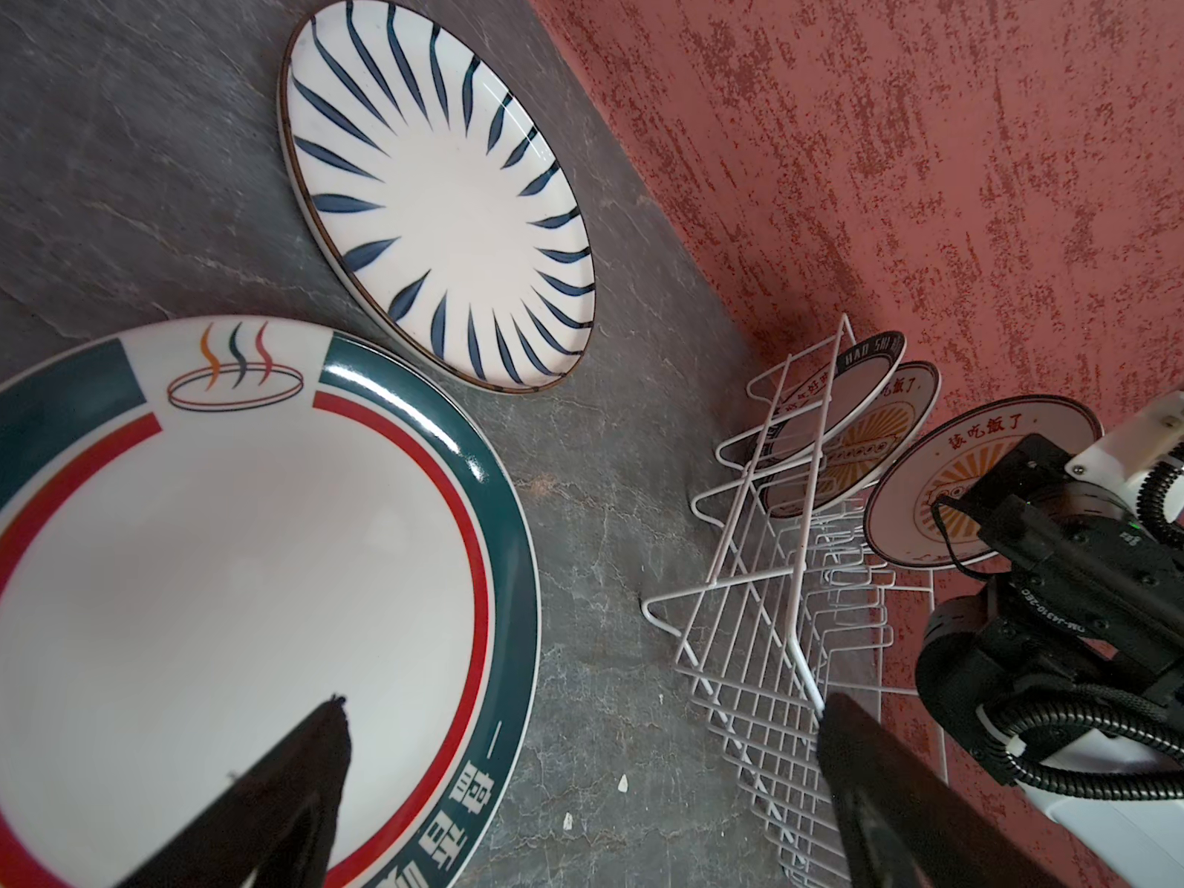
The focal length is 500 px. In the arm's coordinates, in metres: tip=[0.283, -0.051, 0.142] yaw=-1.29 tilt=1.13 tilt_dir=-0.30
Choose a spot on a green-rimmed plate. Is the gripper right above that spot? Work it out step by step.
Green-rimmed plate: at (211, 530)
Spot straight below the gripper: (302, 703)
Offset right in the picture ≈ -0.037 m
Offset up in the picture ≈ 0.047 m
Picture right, in the arm's axes = (cos(yaw), sin(yaw)) = (cos(-1.29), sin(-1.29)) = (0.277, -0.961)
Picture up, in the arm's axes = (-sin(yaw), cos(yaw)) = (0.961, 0.277)
Move = offset right × picture right + offset up × picture up = -0.037 × (0.277, -0.961) + 0.047 × (0.961, 0.277) = (0.035, 0.049) m
New position = tip + move = (0.283, -0.051) + (0.035, 0.049) = (0.318, -0.002) m
Length of the move = √(0.035² + 0.049²) = 0.060 m
Lined up (within 0.02 m)? 0.060 ≥ 0.02, so no
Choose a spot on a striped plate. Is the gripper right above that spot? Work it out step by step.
Striped plate: at (423, 168)
Spot straight below the gripper: (302, 703)
Offset right in the picture ≈ 0.015 m
Offset up in the picture ≈ 0.239 m
Picture right, in the arm's axes = (cos(yaw), sin(yaw)) = (cos(-1.29), sin(-1.29)) = (0.277, -0.961)
Picture up, in the arm's axes = (-sin(yaw), cos(yaw)) = (0.961, 0.277)
Move = offset right × picture right + offset up × picture up = 0.015 × (0.277, -0.961) + 0.239 × (0.961, 0.277) = (0.234, 0.052) m
New position = tip + move = (0.283, -0.051) + (0.234, 0.052) = (0.517, 0.001) m
Length of the move = √(0.234² + 0.052²) = 0.240 m
Lined up (within 0.02 m)? 0.240 ≥ 0.02, so no
